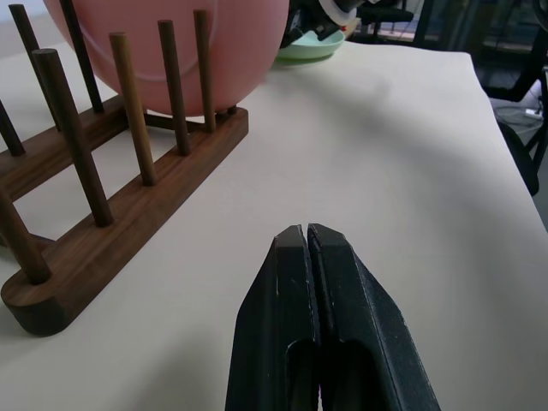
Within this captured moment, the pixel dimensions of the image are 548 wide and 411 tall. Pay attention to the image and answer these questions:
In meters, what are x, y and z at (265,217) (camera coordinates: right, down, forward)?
(-0.004, 0.006, 0.203)

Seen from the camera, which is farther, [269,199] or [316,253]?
[269,199]

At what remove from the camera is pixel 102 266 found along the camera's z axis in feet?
0.510

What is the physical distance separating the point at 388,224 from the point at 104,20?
23.6 centimetres

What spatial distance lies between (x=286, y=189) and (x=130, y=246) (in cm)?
10.3

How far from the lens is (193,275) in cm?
16.5

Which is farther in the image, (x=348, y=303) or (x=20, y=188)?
(x=20, y=188)

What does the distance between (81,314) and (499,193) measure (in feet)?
0.865

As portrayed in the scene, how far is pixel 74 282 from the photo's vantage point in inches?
5.59

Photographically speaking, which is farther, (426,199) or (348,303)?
(426,199)

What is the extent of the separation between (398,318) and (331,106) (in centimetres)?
30.8

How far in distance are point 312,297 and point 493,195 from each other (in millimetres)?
221

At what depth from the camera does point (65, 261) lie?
149 mm

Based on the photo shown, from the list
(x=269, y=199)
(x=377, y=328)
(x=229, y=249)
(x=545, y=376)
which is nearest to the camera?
(x=377, y=328)

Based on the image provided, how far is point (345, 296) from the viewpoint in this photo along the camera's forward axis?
6.6 cm

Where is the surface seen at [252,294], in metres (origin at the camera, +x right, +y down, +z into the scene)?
(-0.004, 0.018, 0.071)

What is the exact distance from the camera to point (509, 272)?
0.175m

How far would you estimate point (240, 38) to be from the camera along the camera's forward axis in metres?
0.215

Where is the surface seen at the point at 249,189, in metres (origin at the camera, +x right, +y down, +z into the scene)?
(-0.015, -0.012, 0.225)

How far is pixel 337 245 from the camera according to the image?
8.1 cm

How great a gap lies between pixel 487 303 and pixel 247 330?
14.4cm

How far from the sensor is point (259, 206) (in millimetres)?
211

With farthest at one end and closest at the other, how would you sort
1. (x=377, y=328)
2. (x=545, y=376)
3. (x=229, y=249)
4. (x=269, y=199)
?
(x=269, y=199) → (x=229, y=249) → (x=545, y=376) → (x=377, y=328)
